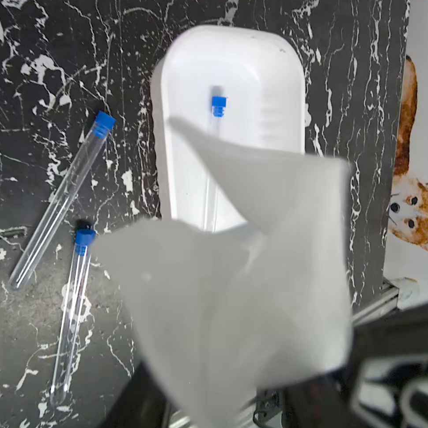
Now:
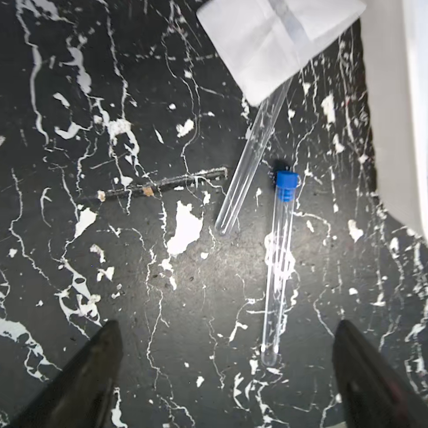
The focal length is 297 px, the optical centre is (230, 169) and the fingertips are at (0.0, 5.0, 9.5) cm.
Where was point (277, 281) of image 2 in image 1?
[72, 324]
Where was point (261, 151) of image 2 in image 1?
[63, 212]
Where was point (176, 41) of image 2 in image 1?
out of view
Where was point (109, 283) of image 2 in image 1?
out of view
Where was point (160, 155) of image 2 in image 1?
out of view
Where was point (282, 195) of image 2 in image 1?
[79, 250]
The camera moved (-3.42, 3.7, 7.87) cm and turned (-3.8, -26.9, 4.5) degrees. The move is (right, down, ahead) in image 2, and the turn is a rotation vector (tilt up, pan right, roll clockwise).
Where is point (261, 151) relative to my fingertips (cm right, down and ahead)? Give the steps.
Same point in image 1: (63, 212)
Lens distortion: small, but non-square pixels can throw off triangulation
Depth by eye ≈ 22.7 cm
Right of the camera = (x - centre x) · depth / focal length = (261 - 230) · 22.7 / 297 = 2.4 cm
Down from the camera = (y - centre y) · depth / focal length = (151 - 169) · 22.7 / 297 = -1.4 cm
From the fingertips = (right, down, depth) - fingertips = (2.4, -1.4, 22.7) - (0.0, 5.0, 9.5) = (2.4, -6.4, 13.2) cm
Is that point where the fingertips would close? no
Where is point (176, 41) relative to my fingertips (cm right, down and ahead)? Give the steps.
Same point in image 1: out of view, so can't triangulate
Depth by eye ≈ 20.7 cm
Right of the camera ≈ -3.7 cm
Down from the camera ≈ -8.4 cm
From the fingertips = (right, down, depth) - fingertips = (-3.7, -8.4, 20.7) - (0.0, 5.0, 9.5) = (-3.7, -13.4, 11.2) cm
Is that point where the fingertips would close? no
